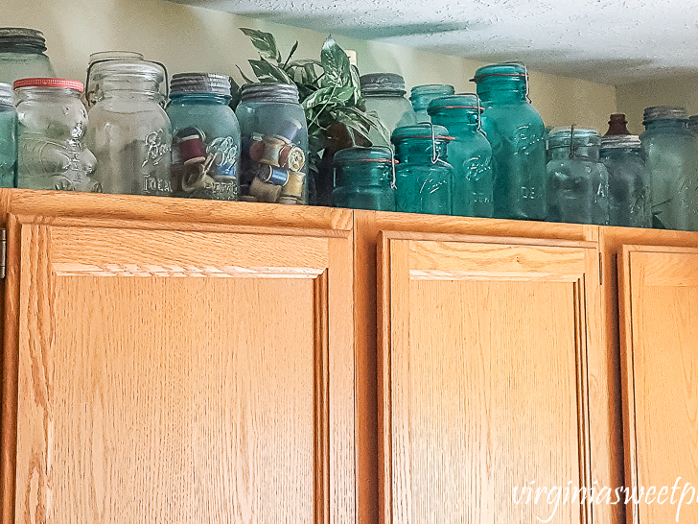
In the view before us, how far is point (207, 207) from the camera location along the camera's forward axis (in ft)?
3.51

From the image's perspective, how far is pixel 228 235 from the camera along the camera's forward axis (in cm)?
107

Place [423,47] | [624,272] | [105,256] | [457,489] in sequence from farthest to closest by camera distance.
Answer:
1. [423,47]
2. [624,272]
3. [457,489]
4. [105,256]

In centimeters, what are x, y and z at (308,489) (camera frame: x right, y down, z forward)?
(-5, 31, 114)

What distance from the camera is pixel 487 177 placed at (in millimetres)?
1503

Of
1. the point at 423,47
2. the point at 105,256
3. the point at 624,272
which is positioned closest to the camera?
the point at 105,256

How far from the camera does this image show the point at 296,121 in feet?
4.11

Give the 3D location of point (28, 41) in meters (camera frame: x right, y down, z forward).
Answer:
(-0.46, -0.31, 1.20)

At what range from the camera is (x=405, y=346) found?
1250mm

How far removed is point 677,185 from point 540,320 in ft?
2.11

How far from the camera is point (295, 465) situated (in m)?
1.13

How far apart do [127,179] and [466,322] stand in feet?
1.85

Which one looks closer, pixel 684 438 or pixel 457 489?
pixel 457 489

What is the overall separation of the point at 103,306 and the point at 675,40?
1.42 metres

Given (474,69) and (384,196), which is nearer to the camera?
(384,196)

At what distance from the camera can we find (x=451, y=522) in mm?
1294

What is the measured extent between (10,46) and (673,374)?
1333 mm

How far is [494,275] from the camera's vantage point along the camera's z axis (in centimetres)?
137

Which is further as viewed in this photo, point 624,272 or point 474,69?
point 474,69

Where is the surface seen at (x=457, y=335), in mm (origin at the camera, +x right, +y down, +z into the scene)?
(167, 113, 1322)

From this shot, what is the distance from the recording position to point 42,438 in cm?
91

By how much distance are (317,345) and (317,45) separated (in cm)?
78

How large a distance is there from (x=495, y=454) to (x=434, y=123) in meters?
0.58
